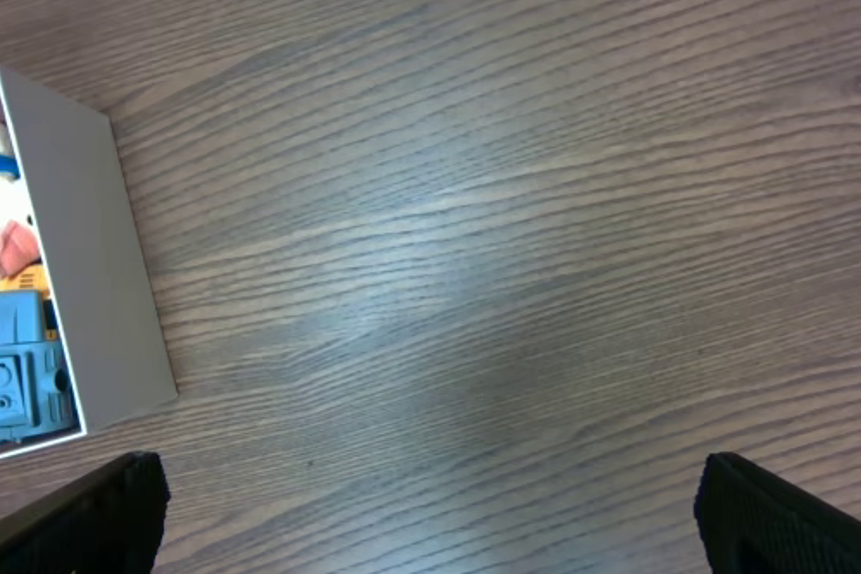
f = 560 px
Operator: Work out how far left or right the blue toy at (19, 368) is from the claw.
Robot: Left: 0.214 m
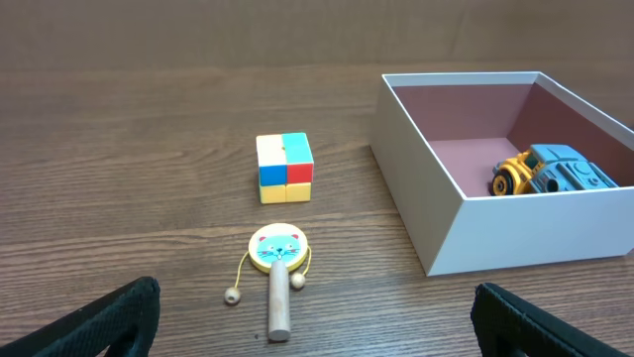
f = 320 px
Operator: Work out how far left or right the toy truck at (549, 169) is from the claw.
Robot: Right: 0.202 m
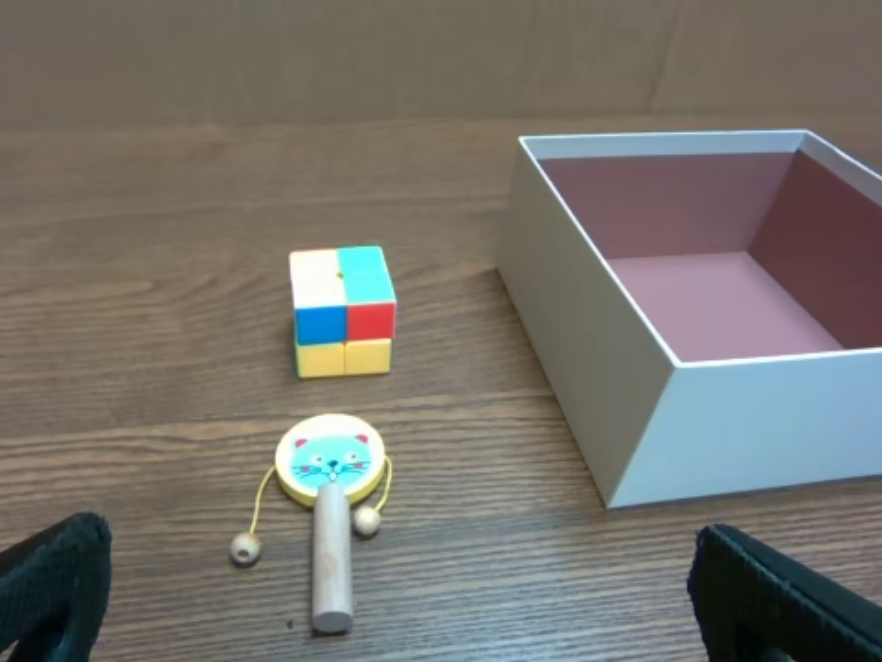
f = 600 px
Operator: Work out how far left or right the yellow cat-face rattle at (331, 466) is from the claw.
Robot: Left: 0.031 m
